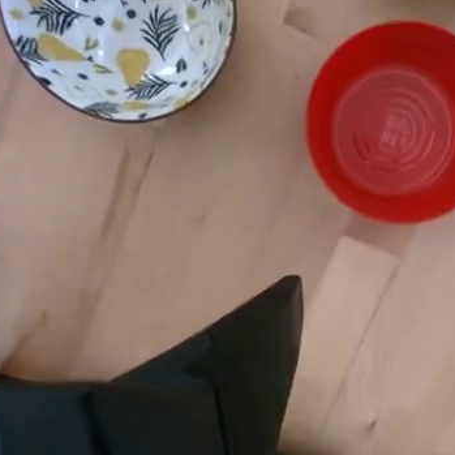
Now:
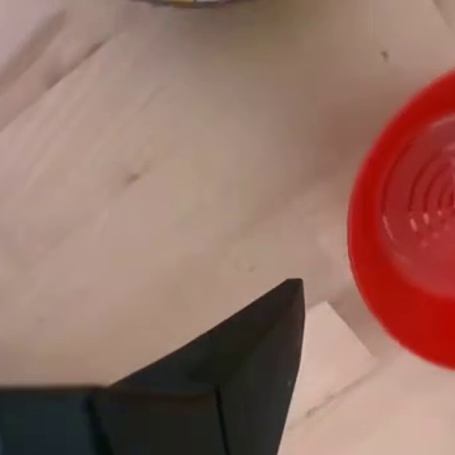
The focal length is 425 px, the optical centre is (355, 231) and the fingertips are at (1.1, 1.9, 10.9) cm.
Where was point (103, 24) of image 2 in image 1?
[147, 145]
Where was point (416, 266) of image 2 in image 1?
[385, 184]
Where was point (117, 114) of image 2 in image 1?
[177, 189]
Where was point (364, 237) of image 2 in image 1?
[344, 185]
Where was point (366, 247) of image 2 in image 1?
[349, 189]
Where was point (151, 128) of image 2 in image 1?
[198, 186]
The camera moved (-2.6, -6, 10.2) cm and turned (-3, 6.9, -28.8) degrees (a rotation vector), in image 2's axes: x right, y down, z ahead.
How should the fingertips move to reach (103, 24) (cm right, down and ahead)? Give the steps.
Match in image 1: (147, 145)
Lens distortion: small
Corrected for the turn = (147, 145) rotated by (3, -6.9, 28.8) degrees = (157, 6)
Parallax in x = 157 − 103 = 54 px
Pixels from centre = 157 − 355 = -198 px
Depth = (focal length × move right − pixels from centre × move ahead) ÷ parallax = (425 × (-2.6) − (-198) × 10.2) ÷ 54 = (-1105 − (-2019.6)) ÷ 54 = 914.6 ÷ 54 = 16.9 cm
Right of the camera ≈ -10.1 cm
Down from the camera ≈ -8.4 cm
Offset = (right, down, depth) − fingertips = (-10.1, -8.4, 16.9) − (1.1, 1.9, 10.9) = (-11.2, -10.3, 6.0) cm
Between the fingers? no
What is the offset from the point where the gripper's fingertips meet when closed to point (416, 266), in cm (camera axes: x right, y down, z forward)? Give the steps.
Match in image 1: (385, 184)
Lens distortion: small
Corrected for the turn = (385, 184) rotated by (3, -6.9, 28.8) degrees = (360, 170)
Parallax in y = 170 − 266 = -96 px
Pixels from centre = 170 − 231 = -61 px
Depth = (focal length × move down − pixels from centre × move ahead) ÷ parallax = (425 × (-6) − (-61) × 10.2) ÷ (-96) = (-2550 − (-622.2)) ÷ (-96) = -1927.8 ÷ (-96) = 20.1 cm
Right of the camera = (x − centre x) × depth ÷ focal length = (416 − 355) × 20.1 ÷ 425 = 2.9 cm
Down from the camera = (y − centre y) × depth ÷ focal length = (266 − 231) × 20.1 ÷ 425 = 1.7 cm
Offset = (right, down, depth) − fingertips = (2.9, 1.7, 20.1) − (1.1, 1.9, 10.9) = (1.8, -0.2, 9.2) cm
Between the fingers? no
